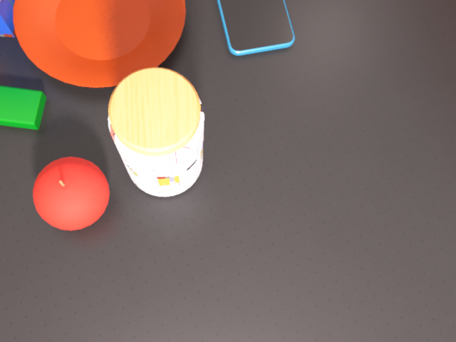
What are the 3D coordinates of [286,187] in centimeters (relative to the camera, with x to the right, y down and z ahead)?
(6.0, 1.7, 53.3)

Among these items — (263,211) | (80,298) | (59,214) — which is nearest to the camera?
(59,214)

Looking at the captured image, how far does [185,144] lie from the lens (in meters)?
0.404

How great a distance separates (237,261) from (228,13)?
274 millimetres

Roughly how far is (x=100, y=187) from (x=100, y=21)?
0.206 m

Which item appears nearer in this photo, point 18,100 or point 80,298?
point 80,298

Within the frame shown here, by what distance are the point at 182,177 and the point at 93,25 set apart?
22.0 centimetres

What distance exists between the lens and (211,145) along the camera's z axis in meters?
0.542

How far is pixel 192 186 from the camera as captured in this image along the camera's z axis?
20.79 inches

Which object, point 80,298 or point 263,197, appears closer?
point 80,298

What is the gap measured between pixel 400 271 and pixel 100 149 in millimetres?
328

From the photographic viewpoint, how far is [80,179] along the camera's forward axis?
0.461 m

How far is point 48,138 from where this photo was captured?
1.751 ft

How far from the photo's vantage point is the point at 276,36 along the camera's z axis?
1.881 feet

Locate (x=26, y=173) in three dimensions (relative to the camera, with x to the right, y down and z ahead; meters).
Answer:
(-0.204, 0.003, 0.522)

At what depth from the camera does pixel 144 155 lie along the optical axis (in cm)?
40.6

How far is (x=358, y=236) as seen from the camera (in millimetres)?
523
